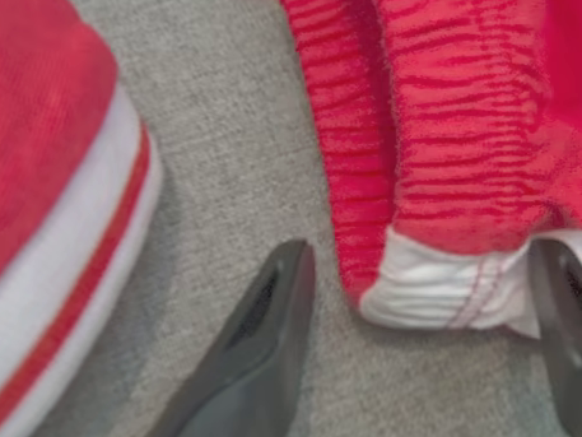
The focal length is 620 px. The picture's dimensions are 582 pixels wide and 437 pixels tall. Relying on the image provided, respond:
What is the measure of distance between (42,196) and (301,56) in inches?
2.32

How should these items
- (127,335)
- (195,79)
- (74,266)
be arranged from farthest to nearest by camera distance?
(195,79), (127,335), (74,266)

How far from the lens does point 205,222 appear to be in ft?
0.39

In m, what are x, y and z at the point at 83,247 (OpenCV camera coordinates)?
(-0.026, 0.004, 0.088)

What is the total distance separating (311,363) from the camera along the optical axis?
10.5 centimetres

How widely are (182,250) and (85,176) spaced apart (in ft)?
0.09

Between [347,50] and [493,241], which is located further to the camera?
[347,50]

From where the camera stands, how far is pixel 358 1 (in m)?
0.12

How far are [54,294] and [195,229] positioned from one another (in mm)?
36

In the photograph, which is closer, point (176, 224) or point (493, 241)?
point (493, 241)

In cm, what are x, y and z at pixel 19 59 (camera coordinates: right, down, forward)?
(-3.4, -2.0, 8.8)

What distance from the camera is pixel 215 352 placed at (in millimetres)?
86

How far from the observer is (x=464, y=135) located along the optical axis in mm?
87

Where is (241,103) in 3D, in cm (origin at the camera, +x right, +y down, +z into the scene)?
(-0.9, -2.3, 13.0)

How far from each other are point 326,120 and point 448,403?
0.06 m

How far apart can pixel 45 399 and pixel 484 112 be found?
0.223 feet

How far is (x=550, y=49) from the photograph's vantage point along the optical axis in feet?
0.33

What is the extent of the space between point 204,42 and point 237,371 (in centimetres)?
8.0

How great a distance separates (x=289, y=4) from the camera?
0.13 m

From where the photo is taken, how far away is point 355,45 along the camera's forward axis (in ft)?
0.39

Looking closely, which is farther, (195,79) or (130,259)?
(195,79)

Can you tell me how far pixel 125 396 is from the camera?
103 mm

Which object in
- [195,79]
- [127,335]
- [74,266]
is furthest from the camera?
[195,79]
